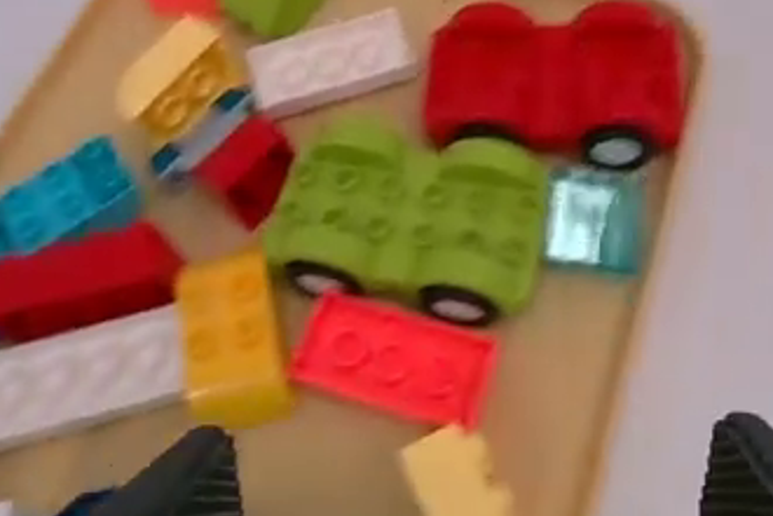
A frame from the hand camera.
1. distance left right from fingers to the red block near 399,357, in centimeters?
2.4 to the left
2. distance left right from fingers to the white block near 336,64, in centimeters?
5.4 to the left
3. distance left right from fingers to the yellow block near 233,336, in centimeters?
7.9 to the left
4. distance left right from fingers to the yellow-orange block near 179,76, in centimeters?
11.4 to the left
5. How much reach is still needed along the approach axis to get level with the red block near 399,357, in centimeters? Just the number.
16.9
6. how much further does the gripper need to advance to be level with the yellow block near 233,336
Use centimeters. Just the number.
17.3
7. In the approach direction, what's the distance between the fingertips and the yellow-orange block near 179,76, in centimeters? Just the number.
26.1
